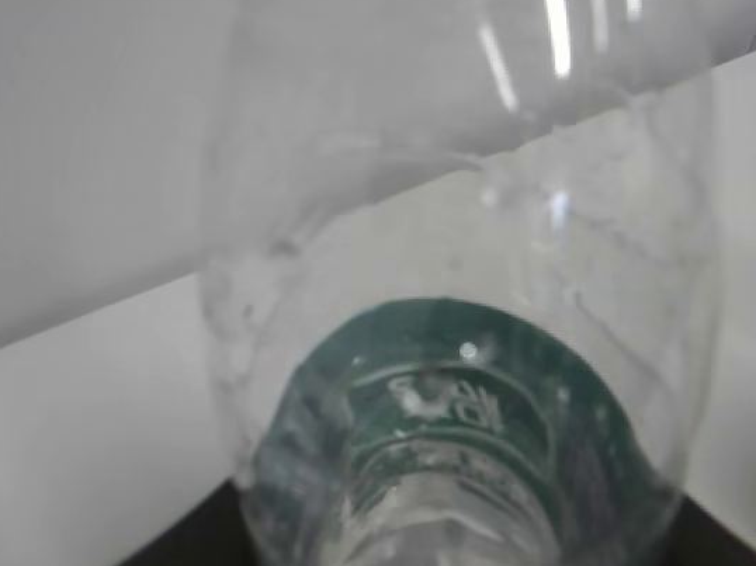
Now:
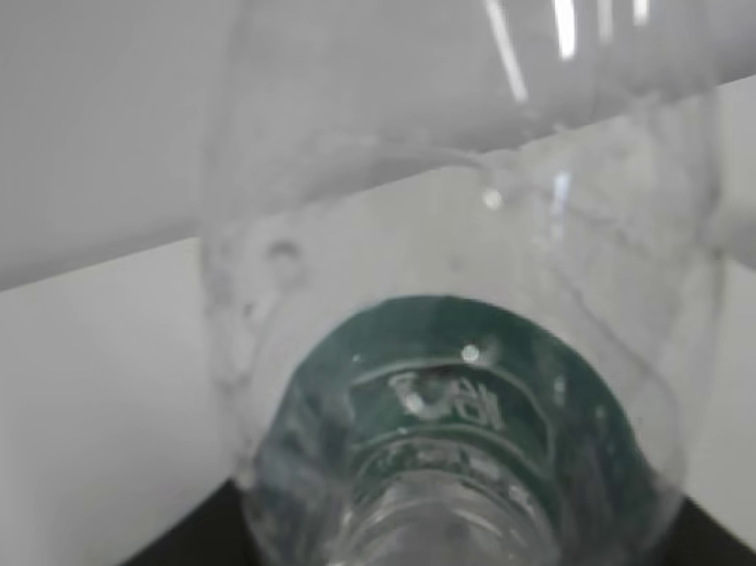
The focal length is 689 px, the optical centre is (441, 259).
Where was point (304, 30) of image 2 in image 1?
[303, 80]
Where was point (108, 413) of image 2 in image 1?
[150, 478]
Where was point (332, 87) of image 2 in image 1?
[332, 129]
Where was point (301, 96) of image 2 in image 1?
[303, 141]
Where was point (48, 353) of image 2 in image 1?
[90, 419]
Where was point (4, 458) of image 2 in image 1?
[64, 528]
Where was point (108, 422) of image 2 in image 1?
[151, 486]
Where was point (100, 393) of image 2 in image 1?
[140, 458]
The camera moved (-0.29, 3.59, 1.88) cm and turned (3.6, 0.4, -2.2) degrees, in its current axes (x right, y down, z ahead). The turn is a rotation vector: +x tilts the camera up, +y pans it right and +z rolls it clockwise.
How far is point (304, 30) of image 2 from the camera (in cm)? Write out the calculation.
Match in image 1: (303, 80)
Lens distortion: small
Corrected for the turn = (303, 80) rotated by (-3.6, -0.4, 2.2) degrees = (306, 120)
Disparity in y = 120 - 30 = 90 px
Pixels from centre = 120 - 259 = -139 px
Depth = (focal length · move down - pixels from centre · move ahead) / disparity = (689 · 3.59 - (-139) · 1.88) / 90 = (2473.51 - (-261.32)) / 90 = 2734.83 / 90 = 30.4 cm
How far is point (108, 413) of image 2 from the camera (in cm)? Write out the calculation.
Match in image 1: (150, 478)
Lens distortion: small
Corrected for the turn = (150, 478) rotated by (-3.6, -0.4, 2.2) degrees = (129, 516)
Disparity in y = 516 - 413 = 103 px
Pixels from centre = 516 - 259 = 257 px
Depth = (focal length · move down - pixels from centre · move ahead) / disparity = (689 · 3.59 - 257 · 1.88) / 103 = (2473.51 - 483.16) / 103 = 1990.35 / 103 = 19.3 cm
